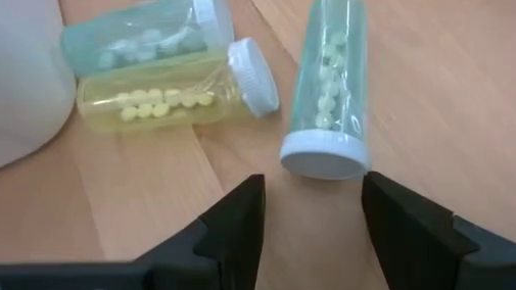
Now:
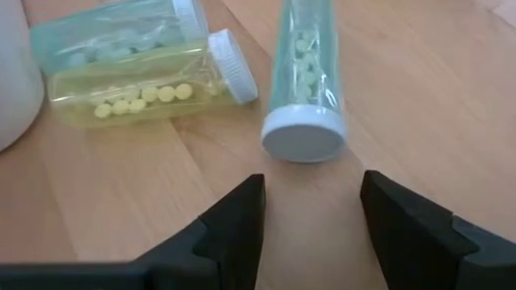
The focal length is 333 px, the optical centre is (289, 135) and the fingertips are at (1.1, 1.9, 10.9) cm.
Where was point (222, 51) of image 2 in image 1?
[241, 64]
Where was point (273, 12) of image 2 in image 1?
[301, 11]
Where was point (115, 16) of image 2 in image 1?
[141, 20]
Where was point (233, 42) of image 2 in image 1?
[254, 52]
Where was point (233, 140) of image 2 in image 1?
[251, 150]
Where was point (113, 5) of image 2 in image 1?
[139, 8]
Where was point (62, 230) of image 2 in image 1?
[91, 229]
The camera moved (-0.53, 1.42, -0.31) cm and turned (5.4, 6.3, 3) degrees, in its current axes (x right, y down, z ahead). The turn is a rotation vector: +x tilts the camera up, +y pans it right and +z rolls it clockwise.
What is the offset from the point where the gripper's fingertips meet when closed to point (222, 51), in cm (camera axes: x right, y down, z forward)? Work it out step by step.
In image 1: (241, 64)
Lens distortion: small
Corrected for the turn = (241, 64) rotated by (-5.4, -6.3, -3) degrees = (201, 99)
Parallax in y = 99 - 51 = 48 px
Pixels from centre = 99 - 135 = -36 px
Depth = (focal length * move down - pixels from centre * move ahead) / parallax = (333 * 1.42 - (-36) * (-0.31)) / 48 = (472.86 - 11.16) / 48 = 461.7 / 48 = 9.6 cm
Right of the camera = (x - centre x) * depth / focal length = (222 - 289) * 9.6 / 333 = -1.9 cm
Down from the camera = (y - centre y) * depth / focal length = (51 - 135) * 9.6 / 333 = -2.4 cm
From the fingertips = (right, down, depth) - fingertips = (-1.9, -2.4, 9.6) - (1.1, 1.9, 10.9) = (-3.0, -4.3, -1.3) cm
Between the fingers? no
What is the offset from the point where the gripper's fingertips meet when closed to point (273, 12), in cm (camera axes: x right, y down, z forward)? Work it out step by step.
In image 1: (301, 11)
Lens distortion: small
Corrected for the turn = (301, 11) rotated by (-5.4, -6.3, -3) degrees = (259, 46)
Parallax in y = 46 - 12 = 34 px
Pixels from centre = 46 - 135 = -89 px
Depth = (focal length * move down - pixels from centre * move ahead) / parallax = (333 * 1.42 - (-89) * (-0.31)) / 34 = (472.86 - 27.59) / 34 = 445.27 / 34 = 13.1 cm
Right of the camera = (x - centre x) * depth / focal length = (273 - 289) * 13.1 / 333 = -0.6 cm
Down from the camera = (y - centre y) * depth / focal length = (12 - 135) * 13.1 / 333 = -4.8 cm
From the fingertips = (right, down, depth) - fingertips = (-0.6, -4.8, 13.1) - (1.1, 1.9, 10.9) = (-1.7, -6.7, 2.2) cm
Between the fingers? no
